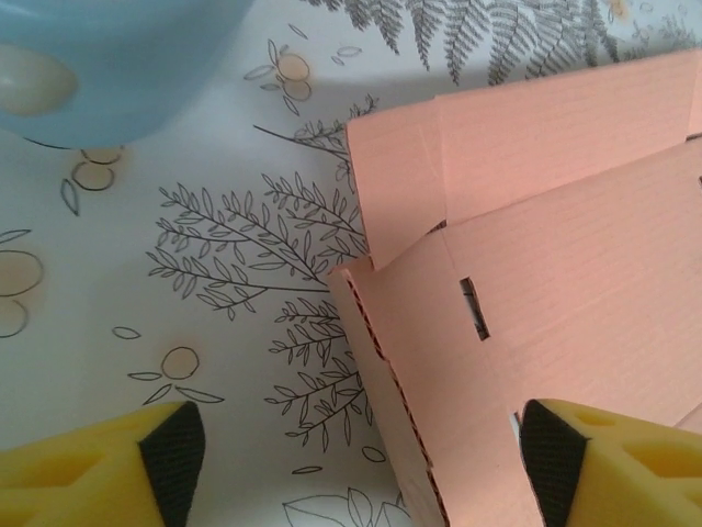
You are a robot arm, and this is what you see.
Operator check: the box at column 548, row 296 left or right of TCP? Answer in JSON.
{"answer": "right"}
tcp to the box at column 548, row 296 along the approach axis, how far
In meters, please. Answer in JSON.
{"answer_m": 0.055}
